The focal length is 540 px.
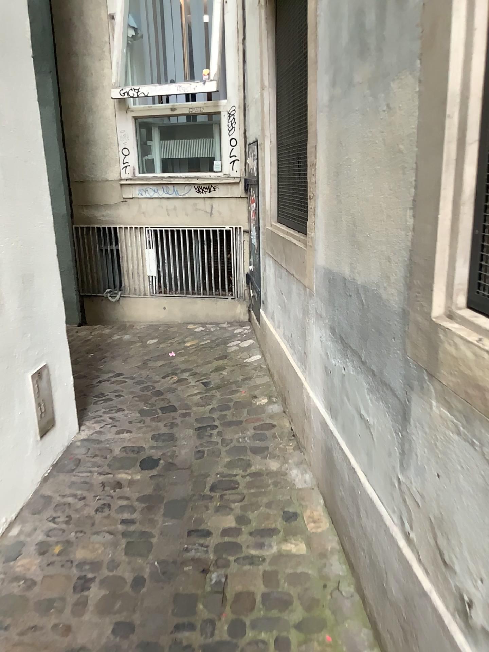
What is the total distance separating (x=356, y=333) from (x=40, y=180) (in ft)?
4.79

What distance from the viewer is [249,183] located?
12.7 ft

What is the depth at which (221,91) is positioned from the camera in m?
4.03

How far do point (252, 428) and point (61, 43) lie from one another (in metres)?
3.52

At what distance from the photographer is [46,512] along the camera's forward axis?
7.11ft

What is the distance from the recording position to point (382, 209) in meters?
1.39

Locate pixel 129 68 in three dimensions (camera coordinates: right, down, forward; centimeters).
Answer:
(-89, -197, 426)

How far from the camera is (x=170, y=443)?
8.81ft

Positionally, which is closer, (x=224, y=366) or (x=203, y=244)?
(x=224, y=366)

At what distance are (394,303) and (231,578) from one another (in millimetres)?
1121

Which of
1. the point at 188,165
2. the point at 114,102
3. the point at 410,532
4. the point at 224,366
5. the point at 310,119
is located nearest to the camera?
the point at 410,532

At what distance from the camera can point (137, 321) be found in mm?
4762

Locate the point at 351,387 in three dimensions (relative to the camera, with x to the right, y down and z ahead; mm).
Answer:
(350, 221, 1755)

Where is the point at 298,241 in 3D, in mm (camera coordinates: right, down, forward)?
(264, -371, 2615)

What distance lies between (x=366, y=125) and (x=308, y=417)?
1.27 metres

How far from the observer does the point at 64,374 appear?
2.58 m

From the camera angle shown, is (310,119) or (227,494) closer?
(310,119)

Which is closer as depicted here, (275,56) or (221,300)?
(275,56)

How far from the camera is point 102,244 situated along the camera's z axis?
476 cm

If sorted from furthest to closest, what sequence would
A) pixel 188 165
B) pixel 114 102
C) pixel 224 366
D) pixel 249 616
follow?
1. pixel 188 165
2. pixel 114 102
3. pixel 224 366
4. pixel 249 616

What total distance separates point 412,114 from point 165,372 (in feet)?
8.90

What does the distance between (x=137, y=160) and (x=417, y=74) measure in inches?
143

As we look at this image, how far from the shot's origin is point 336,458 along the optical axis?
1.96 metres
